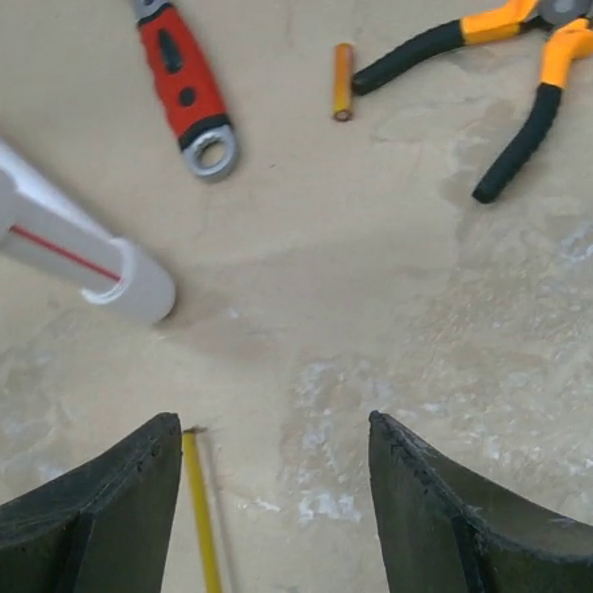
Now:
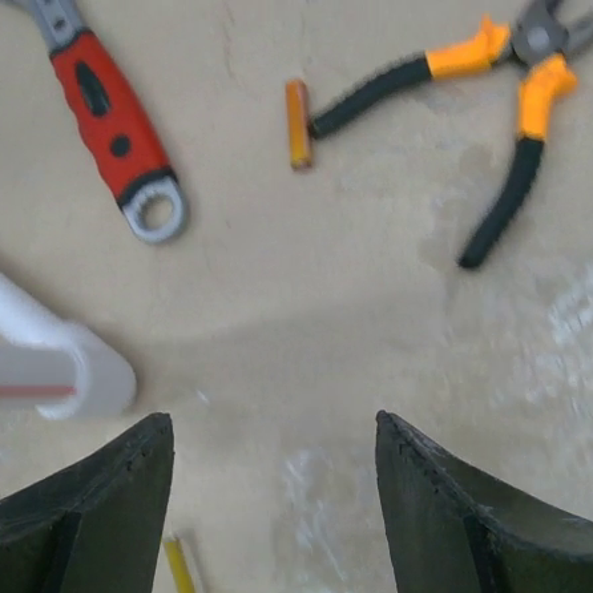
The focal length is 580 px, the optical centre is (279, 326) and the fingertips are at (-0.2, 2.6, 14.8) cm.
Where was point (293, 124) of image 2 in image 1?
[339, 81]
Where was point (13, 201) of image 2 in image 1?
[92, 145]
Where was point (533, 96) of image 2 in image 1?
[555, 52]
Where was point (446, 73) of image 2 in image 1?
[479, 39]
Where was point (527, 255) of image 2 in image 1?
[540, 195]
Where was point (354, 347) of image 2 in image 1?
[373, 273]
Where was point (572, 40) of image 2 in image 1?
out of view
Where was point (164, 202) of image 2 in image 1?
[219, 145]
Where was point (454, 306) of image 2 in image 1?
[468, 238]
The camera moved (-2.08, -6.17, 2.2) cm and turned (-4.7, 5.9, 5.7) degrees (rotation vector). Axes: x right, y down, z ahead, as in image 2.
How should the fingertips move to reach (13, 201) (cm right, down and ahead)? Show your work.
In image 1: (92, 145)
Lens distortion: small
With the camera's turn undone = (92, 145) rotated by (4.7, -5.9, -5.7) degrees = (-4, 107)
Shift in y = 107 - 201 = -94 px
Pixels from centre = 107 - 326 = -219 px
Depth = (focal length · move down - pixels from centre · move ahead) / shift = (580 · (-6.17) - (-219) · 2.2) / (-94) = (-3578.6 - (-481.8)) / (-94) = -3096.8 / (-94) = 32.9 cm
Right of the camera = (x - centre x) · depth / focal length = (13 - 279) · 32.9 / 580 = -15.1 cm
Down from the camera = (y - centre y) · depth / focal length = (201 - 326) · 32.9 / 580 = -7.1 cm
Offset = (right, down, depth) - fingertips = (-15.1, -7.1, 32.9) - (-0.2, 2.6, 14.8) = (-14.9, -9.7, 18.1) cm
Is that point where the fingertips would close? no
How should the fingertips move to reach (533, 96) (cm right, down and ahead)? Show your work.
In image 1: (555, 52)
Lens distortion: small
With the camera's turn undone = (555, 52) rotated by (4.7, -5.9, -5.7) degrees = (465, -20)
Shift in y = -20 - 96 = -116 px
Pixels from centre = -20 - 326 = -346 px
Depth = (focal length · move down - pixels from centre · move ahead) / shift = (580 · (-6.17) - (-346) · 2.2) / (-116) = (-3578.6 - (-761.2)) / (-116) = -2817.4 / (-116) = 24.3 cm
Right of the camera ≈ 10.8 cm
Down from the camera ≈ -9.8 cm
Offset = (right, down, depth) - fingertips = (10.8, -9.8, 24.3) - (-0.2, 2.6, 14.8) = (11.0, -12.4, 9.5) cm
Is that point where the fingertips would close? no
